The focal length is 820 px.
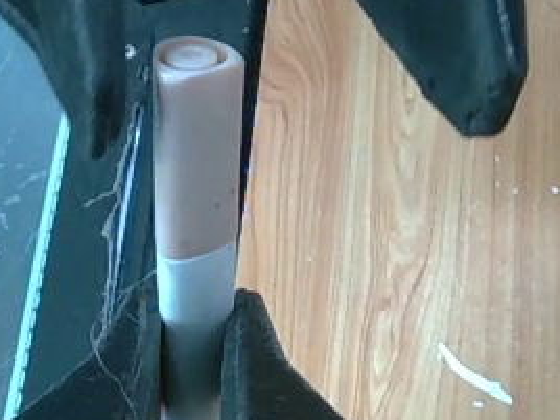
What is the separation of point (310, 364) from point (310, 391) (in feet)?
0.783

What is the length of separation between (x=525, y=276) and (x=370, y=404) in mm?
75

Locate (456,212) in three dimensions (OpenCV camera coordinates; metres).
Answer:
(0.068, 0.001, 0.320)

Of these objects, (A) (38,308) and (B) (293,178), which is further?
(A) (38,308)

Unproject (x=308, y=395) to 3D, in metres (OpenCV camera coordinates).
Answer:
(0.003, 0.022, 0.095)

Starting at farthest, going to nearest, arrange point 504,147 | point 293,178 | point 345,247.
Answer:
1. point 293,178
2. point 345,247
3. point 504,147

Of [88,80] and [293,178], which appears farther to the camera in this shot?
[293,178]

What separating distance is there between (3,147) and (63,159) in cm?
6.2

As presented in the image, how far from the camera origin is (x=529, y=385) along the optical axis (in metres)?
0.284

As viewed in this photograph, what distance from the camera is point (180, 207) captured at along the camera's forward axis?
11.1 centimetres

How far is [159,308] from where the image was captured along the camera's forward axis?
0.410ft

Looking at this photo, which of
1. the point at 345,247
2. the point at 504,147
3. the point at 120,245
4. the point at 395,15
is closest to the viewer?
the point at 395,15

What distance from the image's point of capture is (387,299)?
323mm

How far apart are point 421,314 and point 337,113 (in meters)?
0.102

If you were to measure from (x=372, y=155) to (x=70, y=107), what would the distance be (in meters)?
0.252

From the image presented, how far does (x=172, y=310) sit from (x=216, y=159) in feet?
0.094

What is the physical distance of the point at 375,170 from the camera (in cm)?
34.6

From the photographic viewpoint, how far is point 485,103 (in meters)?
0.117

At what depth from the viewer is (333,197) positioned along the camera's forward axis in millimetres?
353

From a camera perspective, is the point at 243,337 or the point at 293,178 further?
the point at 293,178

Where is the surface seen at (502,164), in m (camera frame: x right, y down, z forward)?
(0.085, -0.018, 0.316)

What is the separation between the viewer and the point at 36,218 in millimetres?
450

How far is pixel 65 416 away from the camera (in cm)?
8.7
